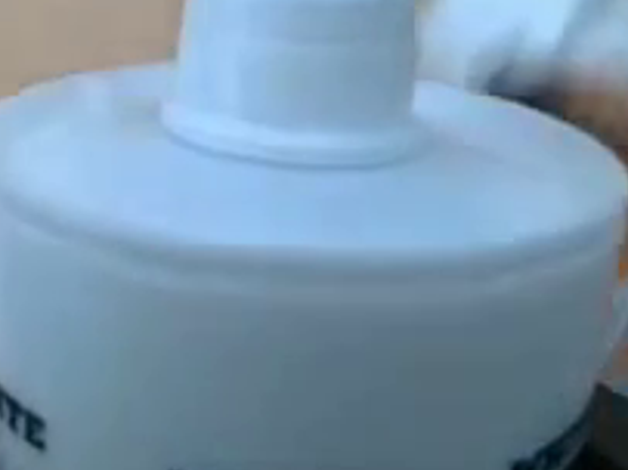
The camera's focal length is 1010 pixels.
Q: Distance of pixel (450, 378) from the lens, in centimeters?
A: around 6.3 centimeters
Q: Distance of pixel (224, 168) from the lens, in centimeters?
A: around 6.8 centimeters
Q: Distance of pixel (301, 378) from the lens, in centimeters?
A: around 6.0 centimeters
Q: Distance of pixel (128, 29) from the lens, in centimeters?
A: around 24.8 centimeters
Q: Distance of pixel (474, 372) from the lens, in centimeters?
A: around 6.4 centimeters
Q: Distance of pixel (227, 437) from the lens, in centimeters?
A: around 6.1 centimeters
